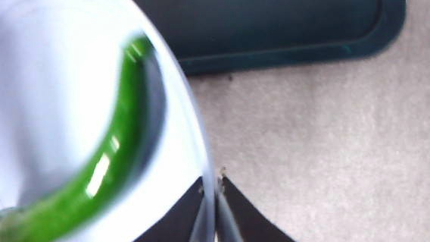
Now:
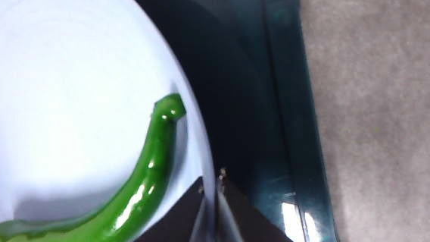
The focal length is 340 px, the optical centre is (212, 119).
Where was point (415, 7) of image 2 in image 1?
out of view
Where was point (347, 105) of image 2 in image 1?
out of view
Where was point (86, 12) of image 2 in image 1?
out of view
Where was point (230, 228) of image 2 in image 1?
on the gripper
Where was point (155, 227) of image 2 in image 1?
on the gripper
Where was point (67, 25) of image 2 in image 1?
out of view
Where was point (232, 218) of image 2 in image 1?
on the gripper
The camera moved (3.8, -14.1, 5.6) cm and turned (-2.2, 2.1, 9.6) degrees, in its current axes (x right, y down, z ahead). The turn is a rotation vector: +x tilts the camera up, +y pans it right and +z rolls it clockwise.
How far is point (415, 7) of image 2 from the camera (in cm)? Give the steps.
Match in image 1: out of view, so can't triangulate
Depth by eye ≈ 11.7 cm
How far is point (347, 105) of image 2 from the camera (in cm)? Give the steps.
Match in image 1: out of view, so can't triangulate
Depth by eye ≈ 13.1 cm
